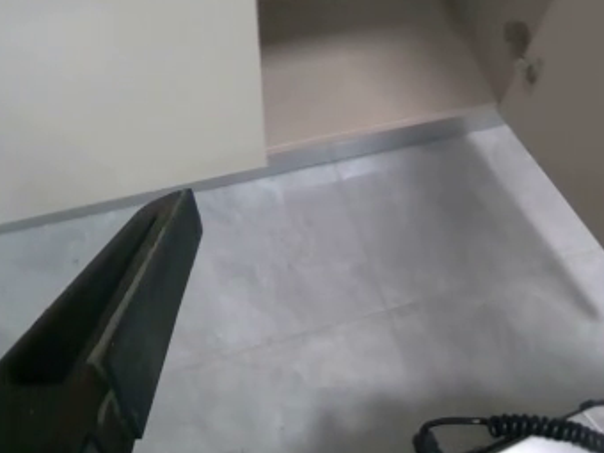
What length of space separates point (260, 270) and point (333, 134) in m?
0.23

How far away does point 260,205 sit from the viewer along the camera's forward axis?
914 millimetres

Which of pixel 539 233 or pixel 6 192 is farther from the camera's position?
pixel 539 233

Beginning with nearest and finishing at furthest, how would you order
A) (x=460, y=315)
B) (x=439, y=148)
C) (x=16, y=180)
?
1. (x=16, y=180)
2. (x=460, y=315)
3. (x=439, y=148)

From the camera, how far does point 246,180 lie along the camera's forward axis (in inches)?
36.52

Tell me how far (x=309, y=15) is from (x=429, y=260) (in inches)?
16.68

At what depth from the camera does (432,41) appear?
904 mm

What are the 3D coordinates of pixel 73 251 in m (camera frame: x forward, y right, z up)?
(0.860, -0.319, -0.035)

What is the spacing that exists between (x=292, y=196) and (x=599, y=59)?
0.48 metres

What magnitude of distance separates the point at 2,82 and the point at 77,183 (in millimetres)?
186

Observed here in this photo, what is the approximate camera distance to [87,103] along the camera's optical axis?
2.051 ft

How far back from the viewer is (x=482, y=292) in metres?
0.86

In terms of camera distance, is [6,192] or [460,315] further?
[460,315]

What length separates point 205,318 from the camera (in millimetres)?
832

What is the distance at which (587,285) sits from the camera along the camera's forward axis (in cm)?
86.8

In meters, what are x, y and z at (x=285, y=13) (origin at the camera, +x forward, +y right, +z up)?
(0.909, -0.025, 0.331)

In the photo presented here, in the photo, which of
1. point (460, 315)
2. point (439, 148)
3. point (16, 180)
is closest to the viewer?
point (16, 180)

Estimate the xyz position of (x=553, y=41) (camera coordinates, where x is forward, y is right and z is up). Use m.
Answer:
(0.712, 0.322, 0.238)

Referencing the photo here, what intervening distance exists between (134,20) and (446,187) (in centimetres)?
56.4

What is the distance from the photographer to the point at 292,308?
2.761 ft

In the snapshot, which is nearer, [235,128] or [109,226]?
[235,128]

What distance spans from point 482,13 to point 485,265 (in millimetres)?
381

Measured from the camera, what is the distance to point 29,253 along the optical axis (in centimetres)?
85.3
